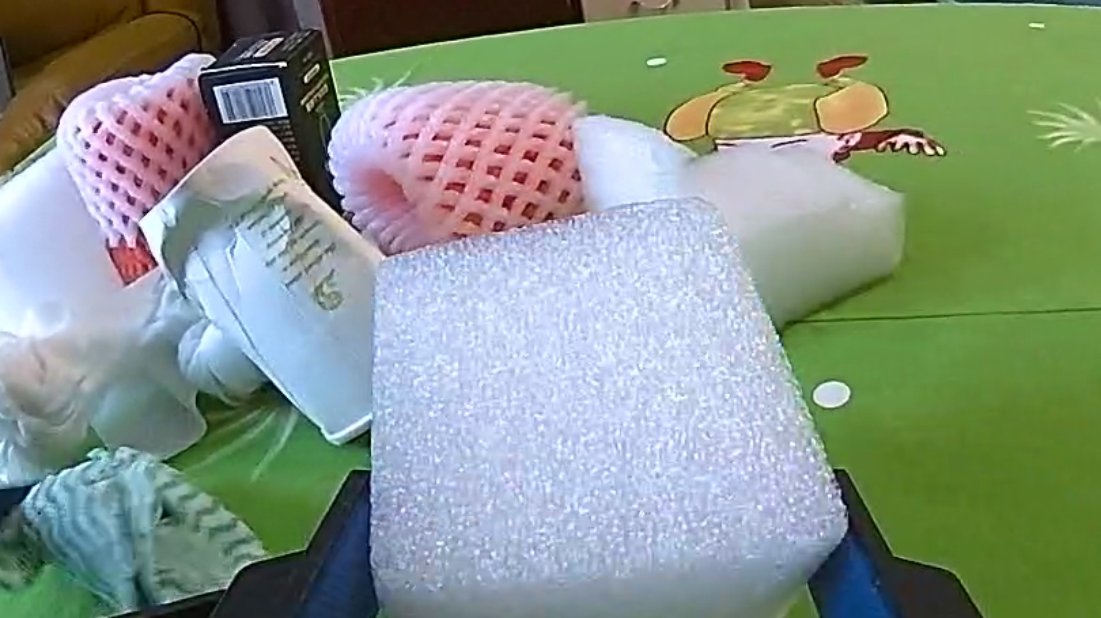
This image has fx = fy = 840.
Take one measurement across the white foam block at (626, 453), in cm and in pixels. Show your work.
Real size ≈ 5.8 cm
Edges: (372, 504), (808, 417)
Size in pixels = √((808 - 372)² + (504 - 417)²) = 445 px
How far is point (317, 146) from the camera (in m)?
0.295
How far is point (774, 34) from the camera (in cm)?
44.4
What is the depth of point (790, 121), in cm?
35.2
